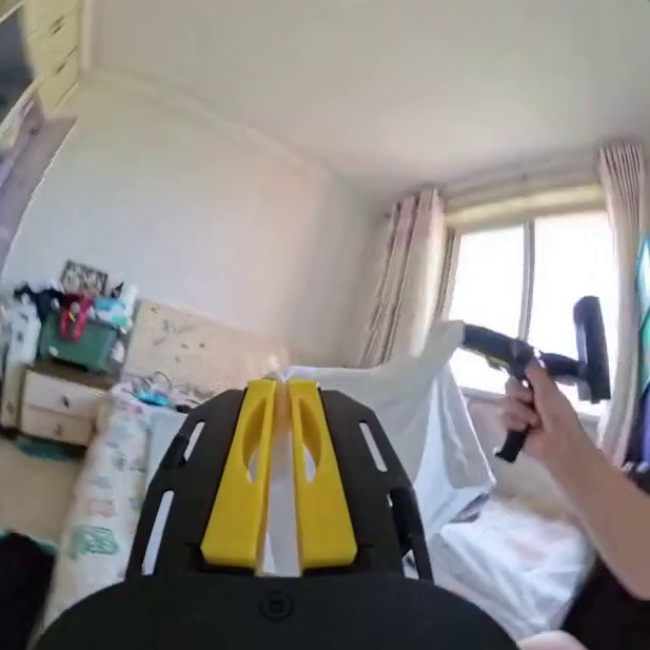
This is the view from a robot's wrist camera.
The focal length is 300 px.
Input: Estimate depth: the spot at pixel x=337, y=180. Report lengths in cm.
Output: 348 centimeters
Input: Estimate depth: the spot at pixel x=411, y=165. Report lengths in cm.
Output: 295 centimeters
Input: Estimate depth: the spot at pixel x=161, y=333. Report lengths in cm.
Output: 225 centimeters
Input: Estimate depth: the spot at pixel x=92, y=321. Report lengths in cm.
Output: 168 centimeters
Input: Estimate depth: the spot at pixel x=125, y=176. Report lengths in cm.
Output: 212 centimeters
Input: Estimate depth: the spot at pixel x=172, y=200. Report lengths in cm.
Output: 238 centimeters
Input: How much distance separates the camera from the spot at pixel x=310, y=319? Report lengths in cm.
Output: 323 centimeters
Input: how far is the spot at pixel x=125, y=176 from the spot at pixel x=161, y=333 in real life
Report lengths in cm.
Output: 150 centimeters
